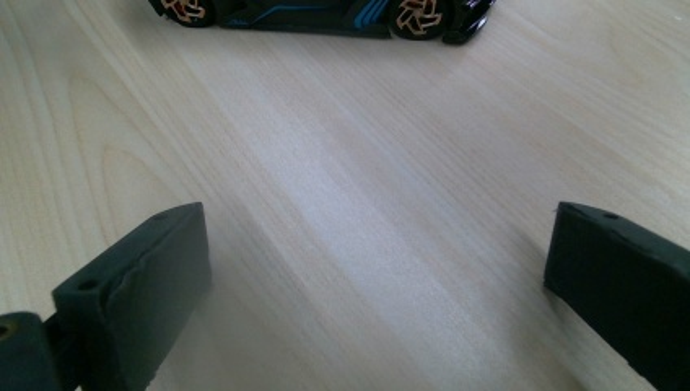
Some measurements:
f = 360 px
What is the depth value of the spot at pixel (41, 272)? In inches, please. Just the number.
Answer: 3.9
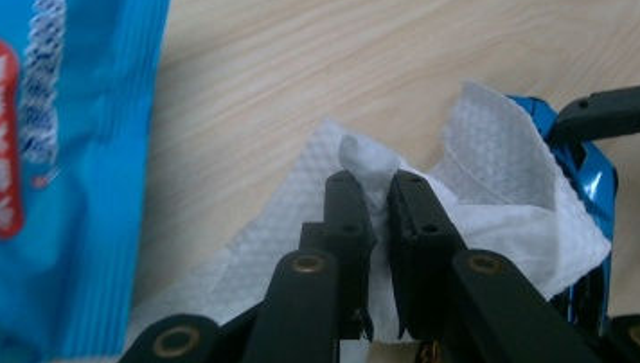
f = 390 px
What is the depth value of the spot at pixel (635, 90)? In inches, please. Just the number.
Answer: 5.2
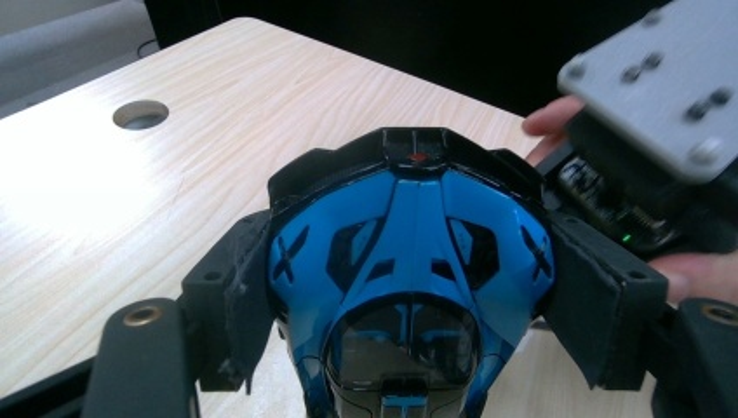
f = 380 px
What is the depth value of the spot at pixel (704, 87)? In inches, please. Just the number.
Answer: 4.2
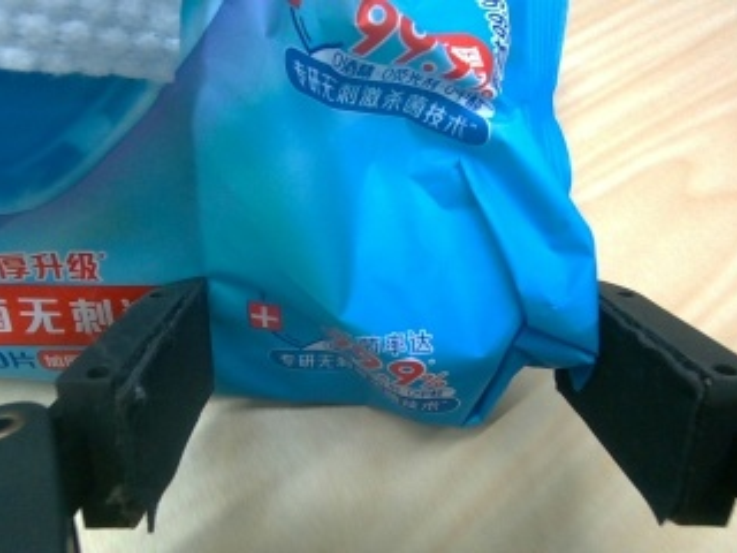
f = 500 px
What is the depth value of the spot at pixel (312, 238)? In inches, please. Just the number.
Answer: 3.1
